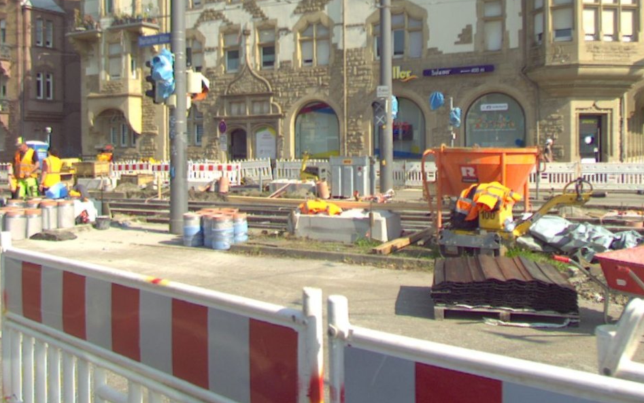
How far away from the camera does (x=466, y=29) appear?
94.8 ft

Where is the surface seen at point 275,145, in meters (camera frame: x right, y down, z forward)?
(-2.34, -2.74, 33.82)

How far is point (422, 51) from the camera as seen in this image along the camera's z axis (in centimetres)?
3004

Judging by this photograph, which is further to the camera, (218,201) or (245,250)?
(218,201)

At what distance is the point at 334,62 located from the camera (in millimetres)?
31850

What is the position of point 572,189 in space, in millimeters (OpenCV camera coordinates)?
(2951, -153, 8330)

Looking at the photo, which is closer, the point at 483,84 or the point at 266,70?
the point at 483,84

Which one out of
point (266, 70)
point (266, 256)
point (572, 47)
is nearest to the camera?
point (266, 256)

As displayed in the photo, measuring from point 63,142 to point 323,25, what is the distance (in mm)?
23140

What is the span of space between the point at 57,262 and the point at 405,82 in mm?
22147

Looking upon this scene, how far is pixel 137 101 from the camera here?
3692cm

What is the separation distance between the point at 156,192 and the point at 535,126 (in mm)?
15188

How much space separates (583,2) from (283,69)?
13.7m

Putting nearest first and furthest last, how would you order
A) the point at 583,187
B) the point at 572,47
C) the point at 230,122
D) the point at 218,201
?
the point at 583,187
the point at 218,201
the point at 572,47
the point at 230,122

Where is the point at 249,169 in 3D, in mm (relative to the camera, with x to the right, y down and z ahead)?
(-3397, -1425, 31303)

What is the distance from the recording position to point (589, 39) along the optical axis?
2634cm

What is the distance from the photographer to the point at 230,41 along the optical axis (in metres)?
34.9

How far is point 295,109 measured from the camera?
3300 centimetres

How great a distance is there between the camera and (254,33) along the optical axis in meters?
33.8

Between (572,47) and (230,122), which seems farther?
(230,122)

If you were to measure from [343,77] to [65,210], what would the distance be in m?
20.8

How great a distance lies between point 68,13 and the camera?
45.7m

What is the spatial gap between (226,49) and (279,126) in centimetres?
527
